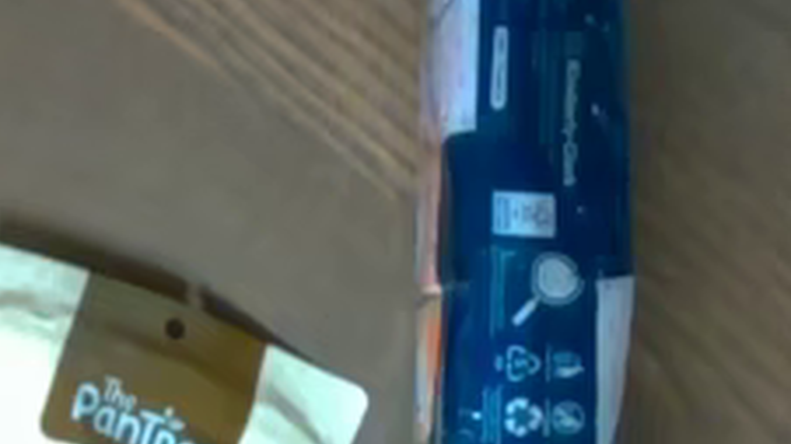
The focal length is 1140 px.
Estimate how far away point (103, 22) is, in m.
0.422
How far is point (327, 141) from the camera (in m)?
0.431
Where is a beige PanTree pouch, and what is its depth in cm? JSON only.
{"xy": [155, 431], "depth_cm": 38.3}
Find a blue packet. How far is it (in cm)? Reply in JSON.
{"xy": [526, 194], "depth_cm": 36.7}
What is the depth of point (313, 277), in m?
0.430
